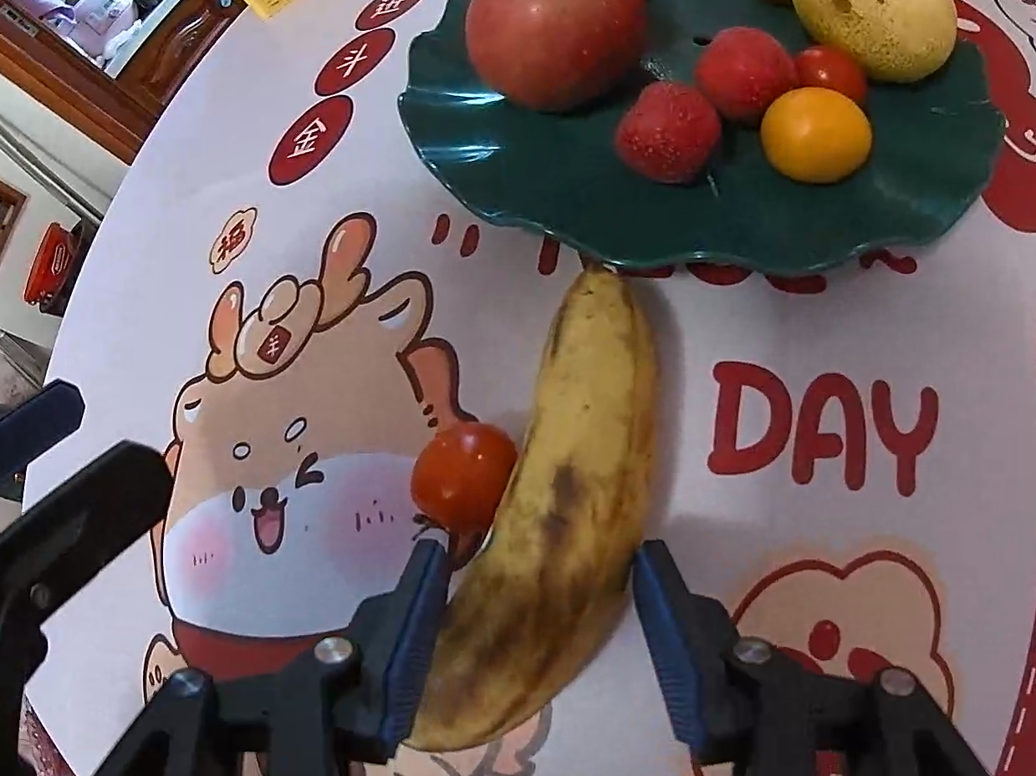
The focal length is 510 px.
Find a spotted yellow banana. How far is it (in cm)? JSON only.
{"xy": [579, 479], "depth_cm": 10.9}
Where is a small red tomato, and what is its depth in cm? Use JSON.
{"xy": [464, 474], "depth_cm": 12.8}
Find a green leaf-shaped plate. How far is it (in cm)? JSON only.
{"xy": [536, 169], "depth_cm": 15.7}
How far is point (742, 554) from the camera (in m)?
0.124
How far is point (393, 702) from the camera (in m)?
0.071
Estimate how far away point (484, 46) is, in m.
0.139
